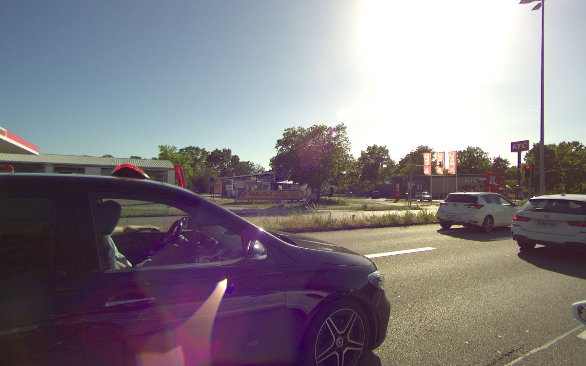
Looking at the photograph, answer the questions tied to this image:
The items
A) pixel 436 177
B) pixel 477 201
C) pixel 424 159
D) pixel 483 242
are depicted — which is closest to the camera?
pixel 483 242

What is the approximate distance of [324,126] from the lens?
3182cm

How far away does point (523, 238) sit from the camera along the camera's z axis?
7067 millimetres

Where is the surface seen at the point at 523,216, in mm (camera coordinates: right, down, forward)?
(5450, 706, 7180)

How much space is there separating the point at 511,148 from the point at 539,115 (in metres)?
72.0

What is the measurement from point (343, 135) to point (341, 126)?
950mm

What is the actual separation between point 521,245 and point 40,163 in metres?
57.2

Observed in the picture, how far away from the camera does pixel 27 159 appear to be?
4347cm

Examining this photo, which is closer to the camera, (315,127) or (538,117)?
(538,117)

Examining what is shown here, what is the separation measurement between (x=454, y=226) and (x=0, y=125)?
35562 millimetres

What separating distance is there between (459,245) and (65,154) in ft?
207

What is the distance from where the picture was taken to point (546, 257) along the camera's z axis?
668cm

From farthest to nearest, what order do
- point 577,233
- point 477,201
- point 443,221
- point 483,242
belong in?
point 443,221 → point 477,201 → point 483,242 → point 577,233

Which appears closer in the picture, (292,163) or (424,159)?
(292,163)

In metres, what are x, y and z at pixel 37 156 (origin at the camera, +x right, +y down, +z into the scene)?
(-40.31, -4.36, 46.92)

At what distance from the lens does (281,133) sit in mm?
32738

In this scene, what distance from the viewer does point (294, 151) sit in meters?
33.5

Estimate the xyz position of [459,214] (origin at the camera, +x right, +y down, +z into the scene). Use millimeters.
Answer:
(6006, 1032, 10965)

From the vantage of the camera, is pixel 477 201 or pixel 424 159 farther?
pixel 424 159

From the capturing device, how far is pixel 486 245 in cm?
802

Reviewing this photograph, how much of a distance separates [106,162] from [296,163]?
36467 mm

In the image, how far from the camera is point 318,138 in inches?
1295

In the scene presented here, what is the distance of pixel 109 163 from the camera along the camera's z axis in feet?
159
